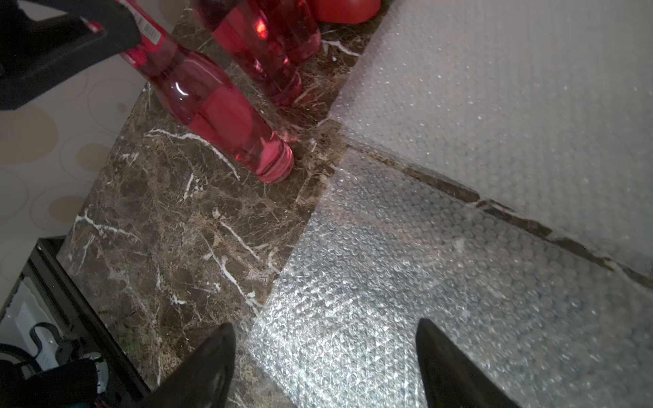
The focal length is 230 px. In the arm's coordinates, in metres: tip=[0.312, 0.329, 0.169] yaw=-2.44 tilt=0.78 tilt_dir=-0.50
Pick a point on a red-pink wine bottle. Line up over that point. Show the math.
Red-pink wine bottle: pixel (293, 26)
Spot straight below the gripper: (376, 293)
Error right in the picture ≈ -0.077 m
Error up in the picture ≈ 0.287 m
Picture right, in the arm's axes = (cos(yaw), sin(yaw)) = (cos(-2.44), sin(-2.44)) = (-0.764, -0.645)
Picture up, in the arm's axes = (-sin(yaw), cos(yaw)) = (0.645, -0.764)
Move = error right × picture right + error up × picture up = -0.077 × (-0.764, -0.645) + 0.287 × (0.645, -0.764) = (0.244, -0.170) m
Target = tip + move = (0.312, 0.329) + (0.244, -0.170) = (0.556, 0.159) m
Length of the move = √(0.244² + (-0.170)²) = 0.297 m
Already lined up (within 0.02 m)? 0.297 ≥ 0.02, so no
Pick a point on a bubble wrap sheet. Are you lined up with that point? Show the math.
Bubble wrap sheet: pixel (500, 92)
Spot straight below the gripper: (376, 293)
Error right in the picture ≈ 0.133 m
Error up in the picture ≈ 0.185 m
Picture right, in the arm's axes = (cos(yaw), sin(yaw)) = (cos(-2.44), sin(-2.44)) = (-0.764, -0.645)
Picture up, in the arm's axes = (-sin(yaw), cos(yaw)) = (0.645, -0.764)
Move = error right × picture right + error up × picture up = 0.133 × (-0.764, -0.645) + 0.185 × (0.645, -0.764) = (0.018, -0.227) m
Target = tip + move = (0.312, 0.329) + (0.018, -0.227) = (0.330, 0.102) m
Length of the move = √(0.018² + (-0.227)²) = 0.228 m
Lined up (within 0.02 m)? 0.228 ≥ 0.02, so no
